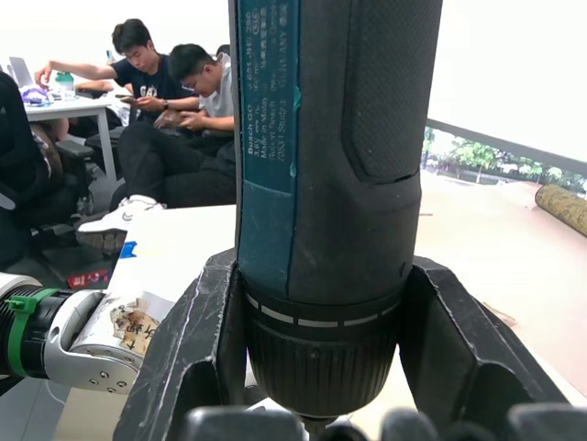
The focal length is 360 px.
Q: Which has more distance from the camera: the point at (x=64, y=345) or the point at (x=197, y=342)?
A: The point at (x=64, y=345).
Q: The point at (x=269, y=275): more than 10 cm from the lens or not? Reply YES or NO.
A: NO.
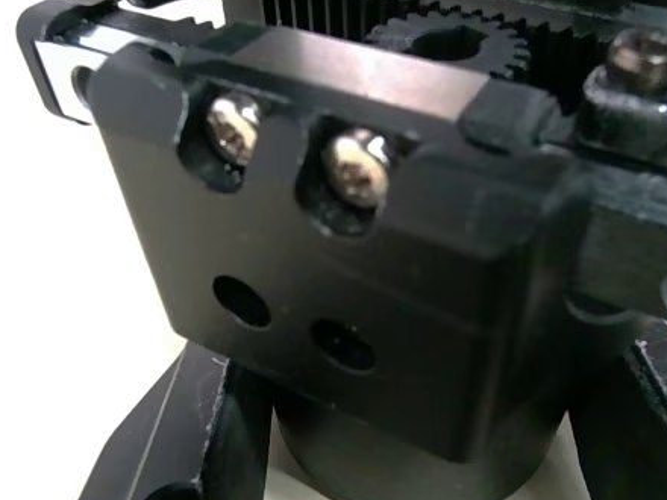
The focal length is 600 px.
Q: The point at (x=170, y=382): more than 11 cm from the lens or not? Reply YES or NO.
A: NO.
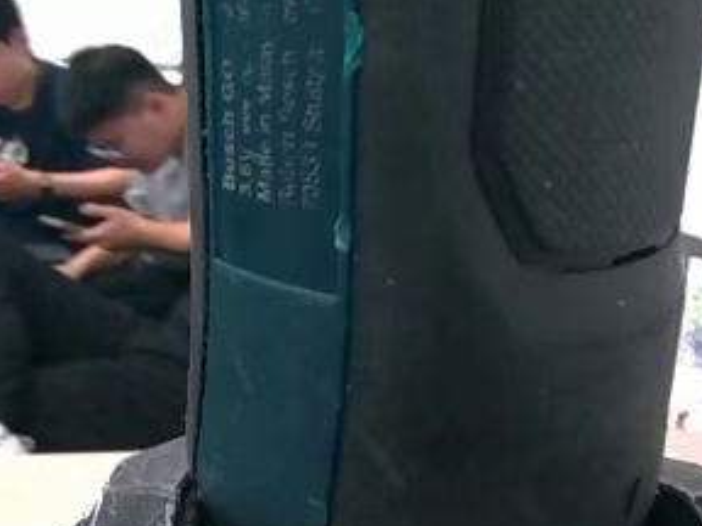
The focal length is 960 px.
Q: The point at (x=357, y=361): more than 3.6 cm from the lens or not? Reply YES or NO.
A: YES.
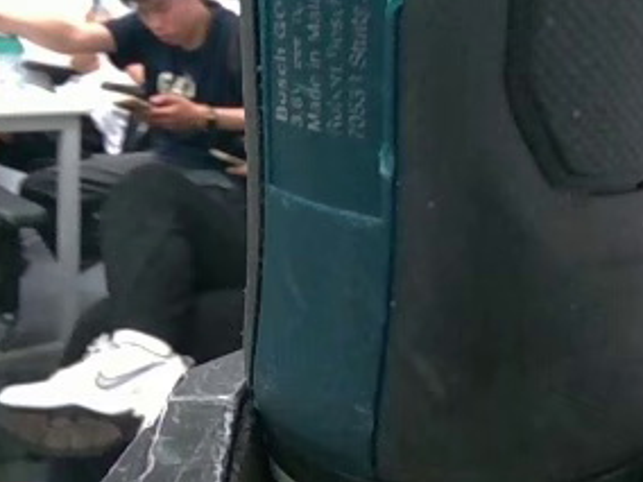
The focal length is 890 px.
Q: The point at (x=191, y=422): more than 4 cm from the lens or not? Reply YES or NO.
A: YES.
